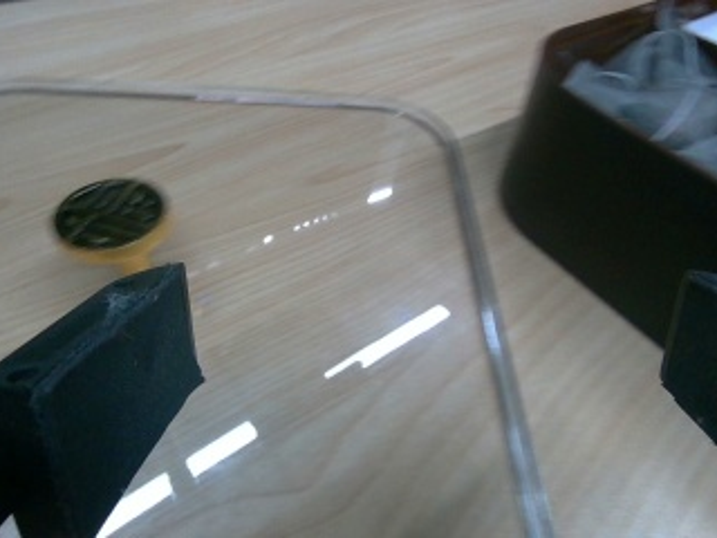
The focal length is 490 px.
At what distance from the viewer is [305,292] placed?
0.177m

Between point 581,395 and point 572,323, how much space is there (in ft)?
0.095

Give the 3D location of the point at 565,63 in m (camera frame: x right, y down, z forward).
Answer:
(0.083, -0.082, 0.189)

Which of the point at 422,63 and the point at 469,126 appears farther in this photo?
the point at 422,63

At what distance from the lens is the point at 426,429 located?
0.477ft

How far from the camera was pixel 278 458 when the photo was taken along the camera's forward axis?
5.43 inches

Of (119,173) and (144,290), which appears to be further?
(119,173)

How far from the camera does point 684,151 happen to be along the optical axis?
0.537ft

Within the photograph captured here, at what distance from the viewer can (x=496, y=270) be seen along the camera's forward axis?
0.189 metres

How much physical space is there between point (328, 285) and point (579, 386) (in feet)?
0.305

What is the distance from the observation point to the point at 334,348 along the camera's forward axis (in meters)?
0.162

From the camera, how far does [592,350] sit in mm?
166

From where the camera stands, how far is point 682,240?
145mm

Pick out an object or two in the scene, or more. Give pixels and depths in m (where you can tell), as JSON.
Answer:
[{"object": "clear lid", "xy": [245, 279]}, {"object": "brass knob", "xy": [113, 214], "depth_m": 0.151}]

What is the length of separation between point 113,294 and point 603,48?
21.8 cm

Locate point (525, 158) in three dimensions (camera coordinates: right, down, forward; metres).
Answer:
(0.066, -0.044, 0.188)

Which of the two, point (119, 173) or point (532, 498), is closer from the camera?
point (532, 498)

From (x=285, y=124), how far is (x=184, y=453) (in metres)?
0.165
